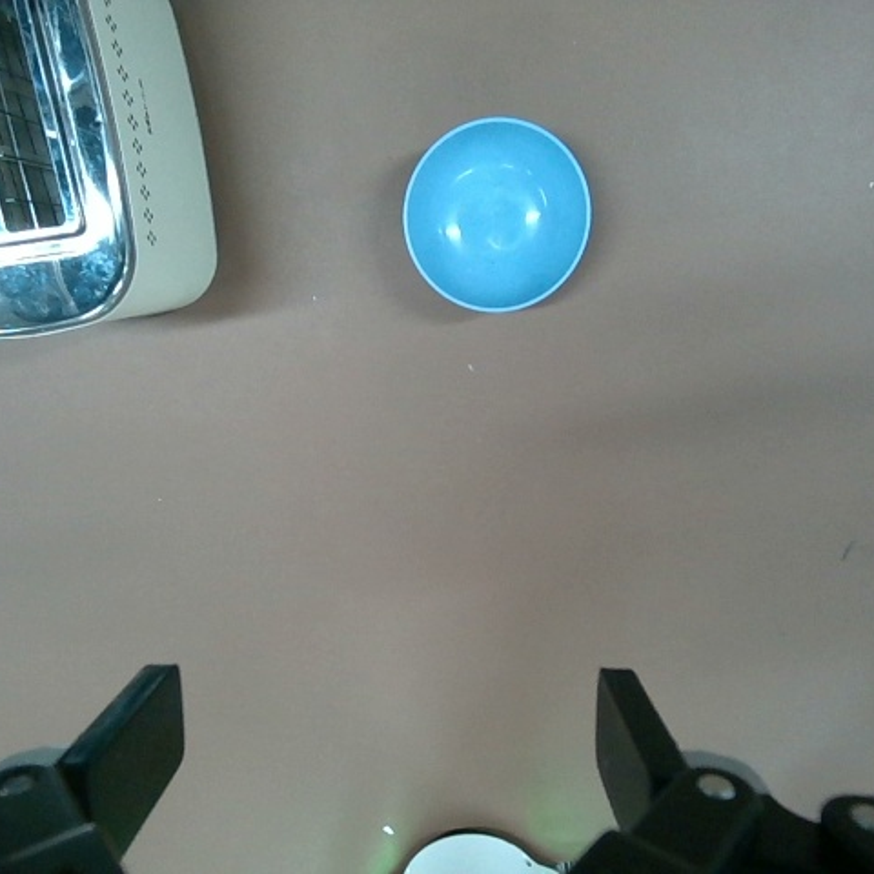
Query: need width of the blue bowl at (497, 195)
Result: 14 cm
